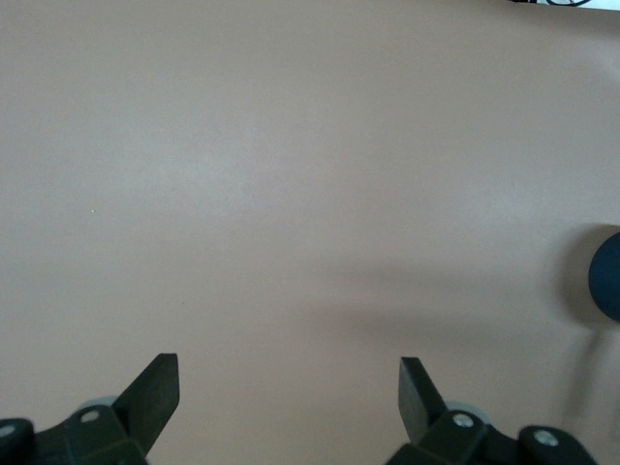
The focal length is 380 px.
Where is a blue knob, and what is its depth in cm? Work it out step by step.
Location: (604, 278)
Edge pixels: (604, 242), (604, 313)
Size in the image = 313 - 242 = 71 px
Physical size ≈ 11.1 cm
Depth = focal length * physical size / size in the image = 380 * 11.1 / 71 = 59.4 cm
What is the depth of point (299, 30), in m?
0.588
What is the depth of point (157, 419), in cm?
13.3
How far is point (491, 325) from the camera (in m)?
0.611
